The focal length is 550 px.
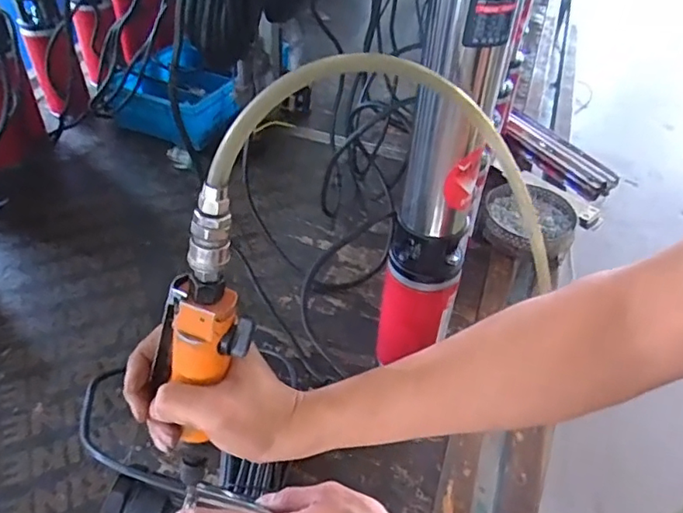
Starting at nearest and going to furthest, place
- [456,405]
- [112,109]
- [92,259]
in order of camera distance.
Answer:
1. [456,405]
2. [92,259]
3. [112,109]

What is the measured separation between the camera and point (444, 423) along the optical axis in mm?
381

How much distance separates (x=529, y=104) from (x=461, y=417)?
1030 mm

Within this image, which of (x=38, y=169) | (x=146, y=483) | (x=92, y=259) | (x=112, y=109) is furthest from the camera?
(x=112, y=109)

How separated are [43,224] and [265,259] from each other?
14.27 inches

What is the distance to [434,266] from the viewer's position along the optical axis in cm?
54.5

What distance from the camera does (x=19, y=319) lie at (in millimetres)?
694

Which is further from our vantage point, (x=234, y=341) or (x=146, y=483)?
(x=146, y=483)

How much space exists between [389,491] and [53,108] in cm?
93.5

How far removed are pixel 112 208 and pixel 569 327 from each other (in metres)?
0.743

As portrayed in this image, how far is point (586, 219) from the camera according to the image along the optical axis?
0.898 m

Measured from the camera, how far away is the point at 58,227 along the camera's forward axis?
2.790 feet

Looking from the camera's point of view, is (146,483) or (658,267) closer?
(658,267)

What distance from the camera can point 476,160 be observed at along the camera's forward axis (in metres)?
0.459

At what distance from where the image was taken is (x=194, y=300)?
327mm

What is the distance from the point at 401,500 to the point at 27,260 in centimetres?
60.8

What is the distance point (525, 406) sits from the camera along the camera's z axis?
0.377 m

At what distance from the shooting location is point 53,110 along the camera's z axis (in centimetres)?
105.8

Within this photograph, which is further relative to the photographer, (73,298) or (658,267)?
(73,298)

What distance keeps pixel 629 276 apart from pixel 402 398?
0.170 meters

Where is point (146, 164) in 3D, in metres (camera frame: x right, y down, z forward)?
(-0.346, -0.163, 0.973)

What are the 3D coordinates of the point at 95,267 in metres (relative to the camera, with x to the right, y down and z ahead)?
(-0.348, 0.016, 0.778)

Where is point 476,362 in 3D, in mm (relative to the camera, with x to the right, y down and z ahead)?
(91, 71, 370)
